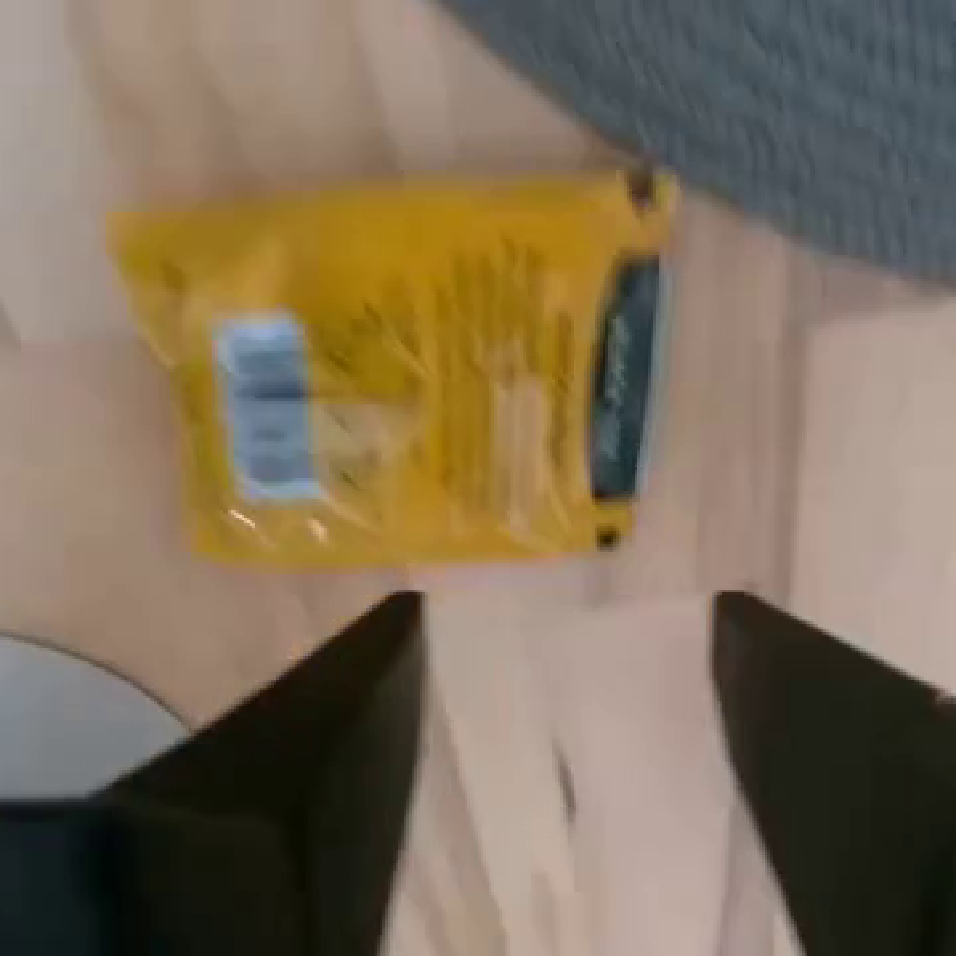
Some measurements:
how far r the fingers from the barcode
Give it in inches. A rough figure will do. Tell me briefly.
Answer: The barcode lies roughly 2 inches from the fingertips.
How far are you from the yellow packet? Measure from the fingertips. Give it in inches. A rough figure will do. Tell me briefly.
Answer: From the end effector fingertips to the yellow packet it is 2 inches.
